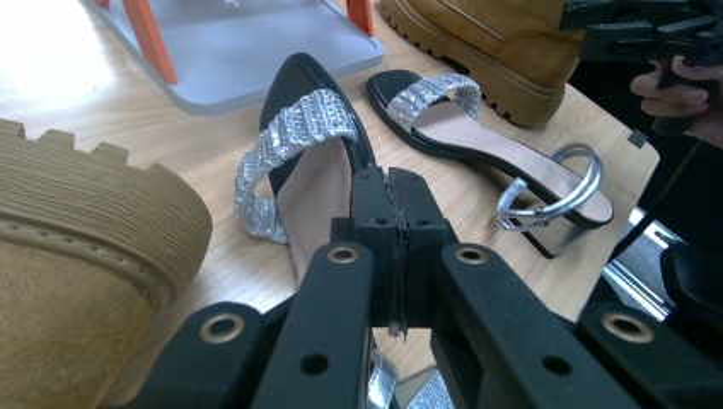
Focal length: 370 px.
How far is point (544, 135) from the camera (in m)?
0.441
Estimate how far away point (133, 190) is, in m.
0.143
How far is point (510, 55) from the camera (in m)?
0.401
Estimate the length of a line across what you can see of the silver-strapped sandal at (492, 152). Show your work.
Real size ≈ 23.8 cm
Endpoints: (374, 75), (602, 224)
Size in pixels = √((602 - 374)² + (224 - 75)²) = 272 px
